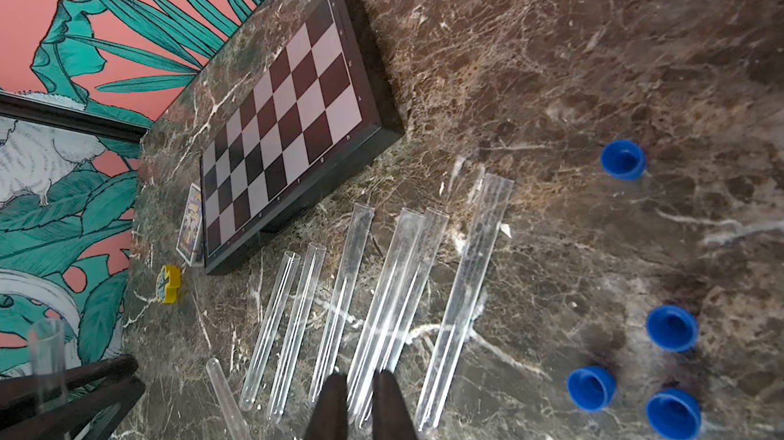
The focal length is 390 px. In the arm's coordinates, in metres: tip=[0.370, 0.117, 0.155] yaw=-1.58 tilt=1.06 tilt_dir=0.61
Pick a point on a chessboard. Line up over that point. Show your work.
Chessboard: pixel (314, 121)
Where the gripper would land: (356, 390)
Error right in the image: about -0.159 m
Error up in the image: about 0.156 m
Image right, in the arm's axes = (cos(yaw), sin(yaw)) = (cos(-1.58), sin(-1.58)) = (-0.009, -1.000)
Image up, in the arm's axes = (-sin(yaw), cos(yaw)) = (1.000, -0.009)
Move = error right * image right + error up * image up = -0.159 * (-0.009, -1.000) + 0.156 * (1.000, -0.009) = (0.157, 0.158) m
Goal = tip + move = (0.370, 0.117) + (0.157, 0.158) = (0.527, 0.275) m
Length of the move = sqrt(0.157^2 + 0.158^2) = 0.223 m
Lined up already (within 0.02 m)? 0.223 >= 0.02, so no
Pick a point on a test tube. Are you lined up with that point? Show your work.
Test tube: pixel (287, 266)
Where the gripper would land: (356, 390)
Error right in the image: about -0.232 m
Error up in the image: about 0.053 m
Image right, in the arm's axes = (cos(yaw), sin(yaw)) = (cos(-1.58), sin(-1.58)) = (-0.009, -1.000)
Image up, in the arm's axes = (-sin(yaw), cos(yaw)) = (1.000, -0.009)
Move = error right * image right + error up * image up = -0.232 * (-0.009, -1.000) + 0.053 * (1.000, -0.009) = (0.055, 0.232) m
Goal = tip + move = (0.370, 0.117) + (0.055, 0.232) = (0.425, 0.349) m
Length of the move = sqrt(0.055^2 + 0.232^2) = 0.238 m
Lined up (within 0.02 m)? 0.238 >= 0.02, so no
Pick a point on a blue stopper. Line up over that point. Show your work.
Blue stopper: pixel (672, 410)
Where the gripper would land: (356, 390)
Error right in the image: about 0.039 m
Error up in the image: about -0.017 m
Image right, in the arm's axes = (cos(yaw), sin(yaw)) = (cos(-1.58), sin(-1.58)) = (-0.009, -1.000)
Image up, in the arm's axes = (-sin(yaw), cos(yaw)) = (1.000, -0.009)
Move = error right * image right + error up * image up = 0.039 * (-0.009, -1.000) + (-0.017) * (1.000, -0.009) = (-0.017, -0.039) m
Goal = tip + move = (0.370, 0.117) + (-0.017, -0.039) = (0.353, 0.078) m
Length of the move = sqrt((-0.017)^2 + (-0.039)^2) = 0.043 m
Lined up already (within 0.02 m)? 0.043 >= 0.02, so no
